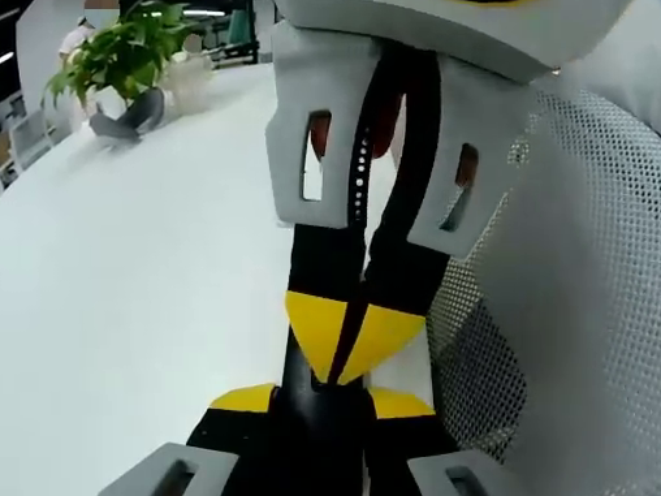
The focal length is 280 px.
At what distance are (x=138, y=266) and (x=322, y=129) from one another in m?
0.198

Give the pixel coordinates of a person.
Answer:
[96,13]

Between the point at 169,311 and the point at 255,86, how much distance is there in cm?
73.2

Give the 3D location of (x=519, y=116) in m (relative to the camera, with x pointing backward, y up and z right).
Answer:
(-0.063, 0.041, 0.059)

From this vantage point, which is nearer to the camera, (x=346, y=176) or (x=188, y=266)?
(x=346, y=176)

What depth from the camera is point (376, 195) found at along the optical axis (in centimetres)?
25.4

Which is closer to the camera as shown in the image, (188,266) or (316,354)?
(316,354)

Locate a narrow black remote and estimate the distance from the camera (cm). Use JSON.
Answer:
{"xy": [318, 449], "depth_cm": 9.2}

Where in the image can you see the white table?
[90,306]

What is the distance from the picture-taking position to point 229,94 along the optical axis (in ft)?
2.040

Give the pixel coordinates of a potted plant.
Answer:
[122, 46]

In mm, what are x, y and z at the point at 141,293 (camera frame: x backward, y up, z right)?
(-170, -34, -142)

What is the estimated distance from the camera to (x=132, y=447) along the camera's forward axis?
0.092 m

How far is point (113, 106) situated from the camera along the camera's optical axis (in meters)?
0.403

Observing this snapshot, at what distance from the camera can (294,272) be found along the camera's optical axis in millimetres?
93

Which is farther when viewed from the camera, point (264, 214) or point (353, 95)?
point (264, 214)

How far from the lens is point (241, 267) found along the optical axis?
0.191m

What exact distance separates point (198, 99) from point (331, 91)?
22.30 inches

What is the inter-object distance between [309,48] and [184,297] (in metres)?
0.170

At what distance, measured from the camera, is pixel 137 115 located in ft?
1.359

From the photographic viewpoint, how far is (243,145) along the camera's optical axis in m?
0.348
